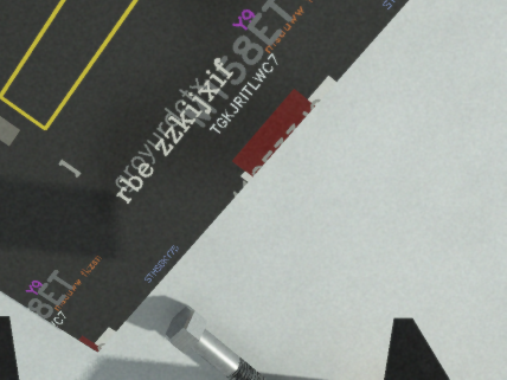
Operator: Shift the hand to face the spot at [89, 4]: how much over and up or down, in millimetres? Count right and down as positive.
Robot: -29, -71
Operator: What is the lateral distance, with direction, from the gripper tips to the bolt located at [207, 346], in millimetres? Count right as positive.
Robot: 2
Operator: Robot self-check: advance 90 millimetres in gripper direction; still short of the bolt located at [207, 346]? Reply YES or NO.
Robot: NO
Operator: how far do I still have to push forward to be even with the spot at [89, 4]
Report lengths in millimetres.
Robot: 45
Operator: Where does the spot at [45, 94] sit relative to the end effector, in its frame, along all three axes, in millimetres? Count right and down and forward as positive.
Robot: -43, -48, 45
